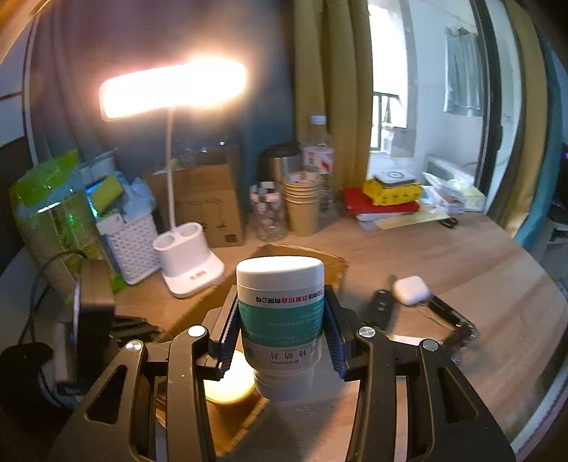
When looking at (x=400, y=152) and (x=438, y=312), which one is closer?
(x=438, y=312)

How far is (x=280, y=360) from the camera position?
86 mm

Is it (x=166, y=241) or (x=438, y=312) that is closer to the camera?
(x=438, y=312)

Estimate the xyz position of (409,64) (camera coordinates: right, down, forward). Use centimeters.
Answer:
(126.1, -164.5, 138.8)

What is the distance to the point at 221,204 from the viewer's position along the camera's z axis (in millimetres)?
379

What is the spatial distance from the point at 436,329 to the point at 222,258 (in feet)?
1.23

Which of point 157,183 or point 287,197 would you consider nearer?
point 157,183

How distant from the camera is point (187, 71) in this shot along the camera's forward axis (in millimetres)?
148

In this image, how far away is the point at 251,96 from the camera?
37.2 centimetres

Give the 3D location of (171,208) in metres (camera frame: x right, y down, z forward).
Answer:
(-0.174, -0.040, 0.318)

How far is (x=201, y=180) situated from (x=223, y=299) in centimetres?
19.9

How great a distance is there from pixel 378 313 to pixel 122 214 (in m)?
0.41

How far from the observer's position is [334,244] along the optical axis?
1.338ft

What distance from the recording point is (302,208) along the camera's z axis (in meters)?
0.40

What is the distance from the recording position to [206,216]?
1.275 ft

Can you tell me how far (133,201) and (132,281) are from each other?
0.480ft

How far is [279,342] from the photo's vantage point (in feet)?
0.28
